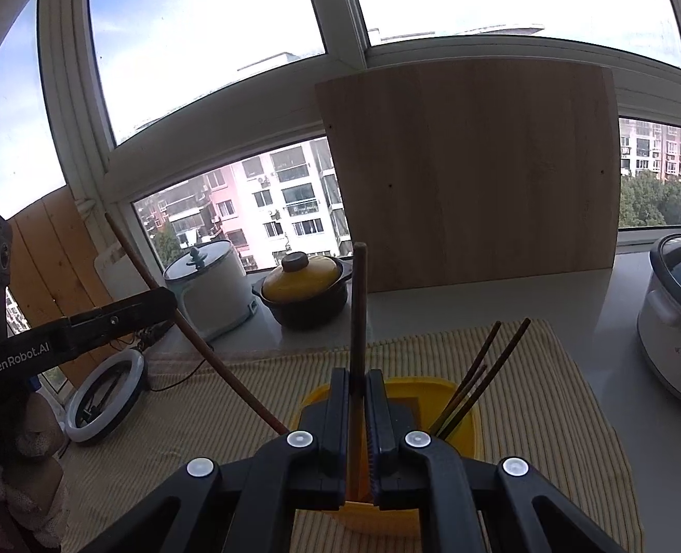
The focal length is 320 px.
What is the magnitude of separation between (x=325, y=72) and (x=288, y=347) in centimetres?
49.5

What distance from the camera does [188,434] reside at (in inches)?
16.07

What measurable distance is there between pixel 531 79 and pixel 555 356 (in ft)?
1.479

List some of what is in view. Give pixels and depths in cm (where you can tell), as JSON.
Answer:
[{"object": "yellow utensil holder", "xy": [469, 417], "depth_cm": 20.6}, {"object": "ring light", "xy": [104, 396]}]

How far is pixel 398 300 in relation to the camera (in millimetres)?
595

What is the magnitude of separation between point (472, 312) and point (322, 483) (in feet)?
1.646

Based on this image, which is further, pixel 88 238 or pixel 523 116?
pixel 88 238

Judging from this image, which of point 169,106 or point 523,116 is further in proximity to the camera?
point 169,106

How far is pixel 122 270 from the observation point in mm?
721

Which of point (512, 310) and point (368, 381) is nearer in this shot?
point (368, 381)

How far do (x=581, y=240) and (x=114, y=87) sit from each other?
1.122 m

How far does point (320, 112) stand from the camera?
1.631 feet

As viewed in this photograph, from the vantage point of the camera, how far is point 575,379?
1.076 ft

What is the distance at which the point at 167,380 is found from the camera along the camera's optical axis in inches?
20.55

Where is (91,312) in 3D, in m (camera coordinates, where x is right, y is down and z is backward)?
(-0.123, 0.016, -0.122)

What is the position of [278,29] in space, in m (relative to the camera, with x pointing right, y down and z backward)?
(-0.123, -0.477, -0.471)

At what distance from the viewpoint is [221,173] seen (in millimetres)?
679

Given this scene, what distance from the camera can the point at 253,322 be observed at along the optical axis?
2.120 ft
